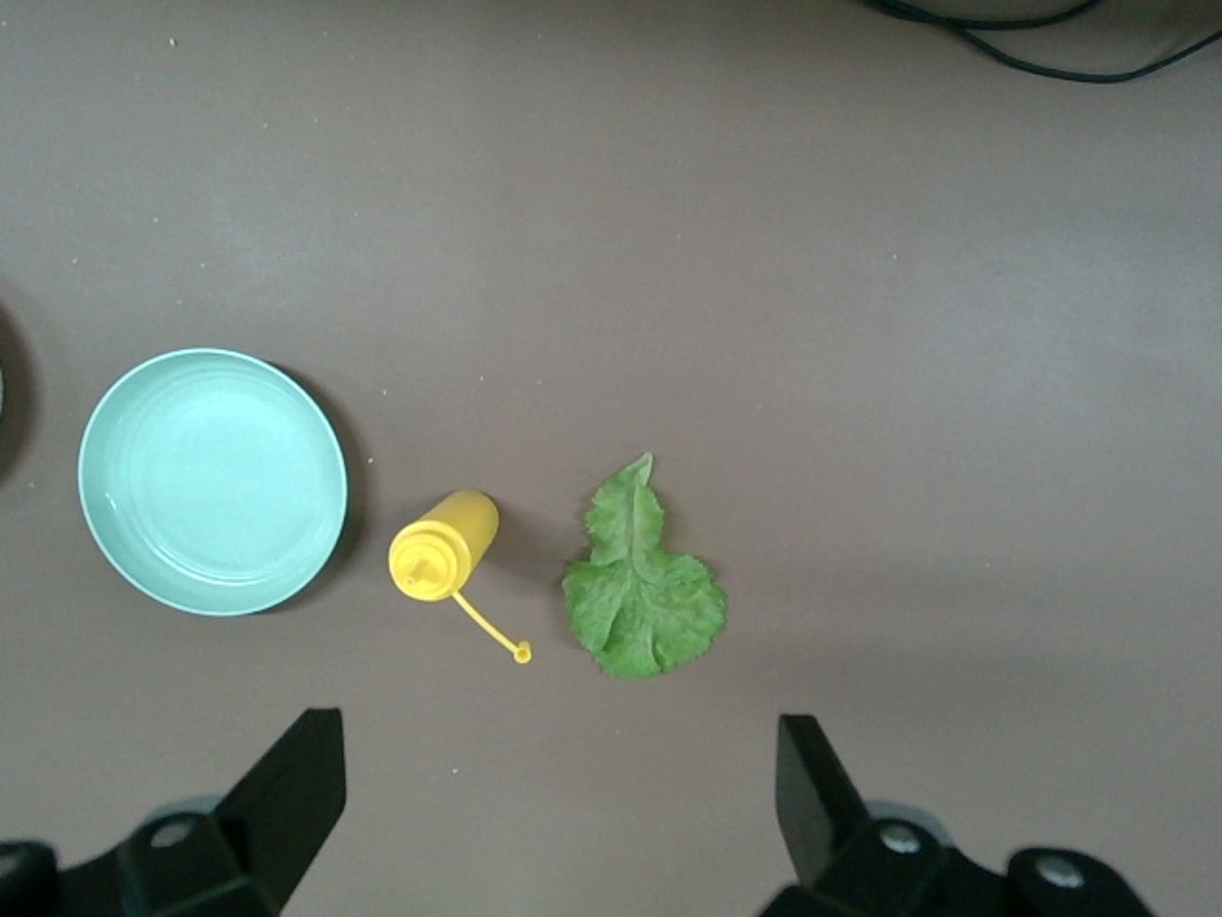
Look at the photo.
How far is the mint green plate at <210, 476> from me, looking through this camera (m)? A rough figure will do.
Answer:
~0.56 m
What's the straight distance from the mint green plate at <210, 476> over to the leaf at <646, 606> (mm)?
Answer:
~345 mm
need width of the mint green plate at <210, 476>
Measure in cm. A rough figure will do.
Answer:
~20 cm
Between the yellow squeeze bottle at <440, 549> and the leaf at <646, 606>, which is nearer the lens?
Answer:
the yellow squeeze bottle
